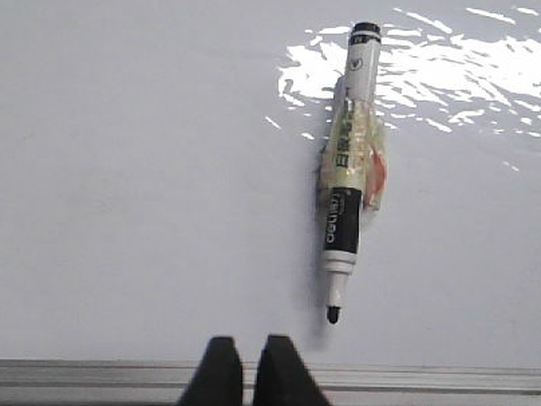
How far into the scene is the spot at (339, 353), counting from the camera in inches? Number only. Answer: 11
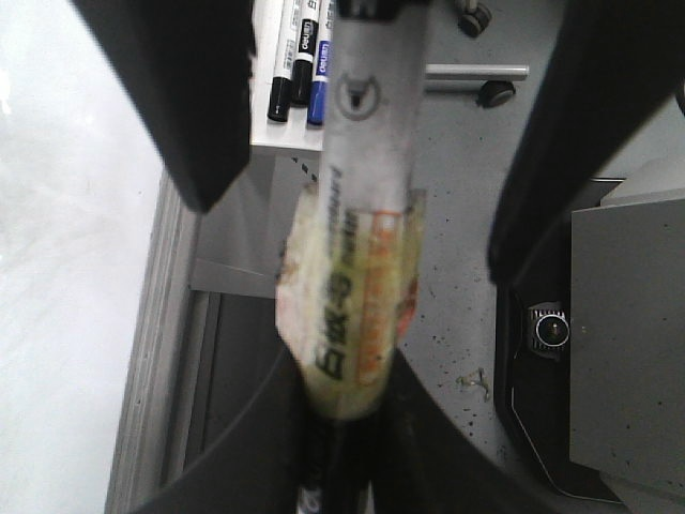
How far into the scene is the spot at (659, 483), counting from the camera in inches? Number only. Answer: 22
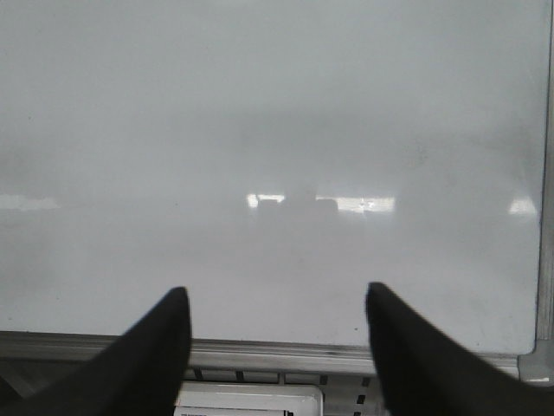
How far into the scene is the spot at (106, 217), counting from the camera in inches? Number only. Answer: 11
